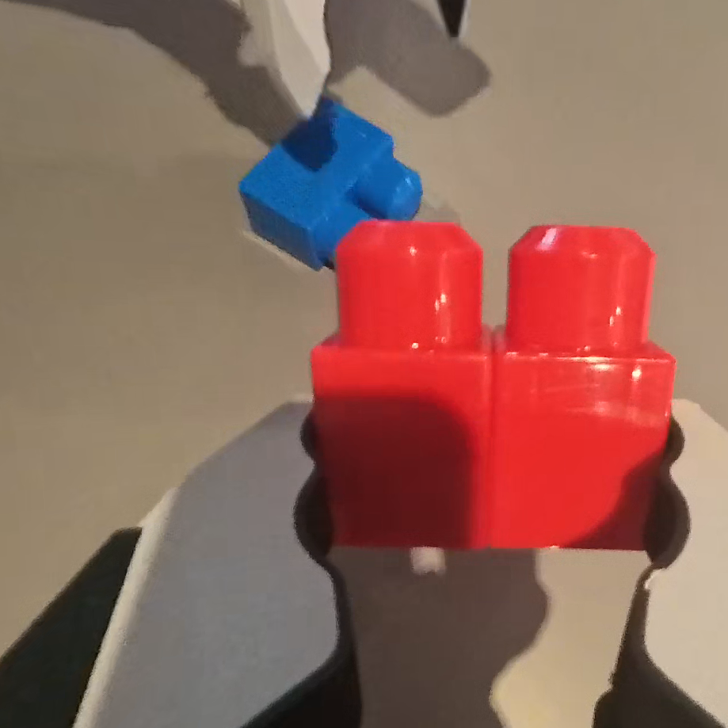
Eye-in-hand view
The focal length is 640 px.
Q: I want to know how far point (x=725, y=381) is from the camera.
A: about 281 millimetres
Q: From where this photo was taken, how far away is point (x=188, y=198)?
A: about 339 millimetres
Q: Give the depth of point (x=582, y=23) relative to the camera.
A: about 381 millimetres
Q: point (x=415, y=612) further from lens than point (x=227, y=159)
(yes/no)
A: no
